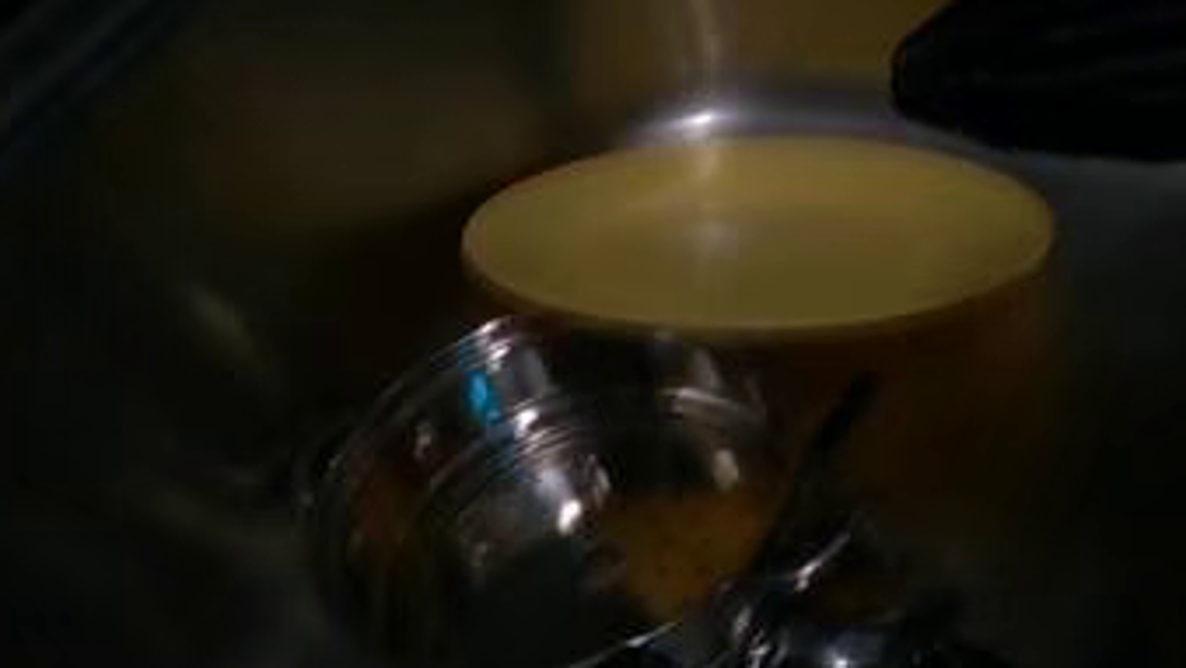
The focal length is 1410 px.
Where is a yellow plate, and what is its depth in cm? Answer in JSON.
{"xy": [732, 232], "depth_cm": 54.9}
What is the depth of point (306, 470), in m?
0.513
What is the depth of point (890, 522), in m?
0.477
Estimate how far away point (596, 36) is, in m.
0.557
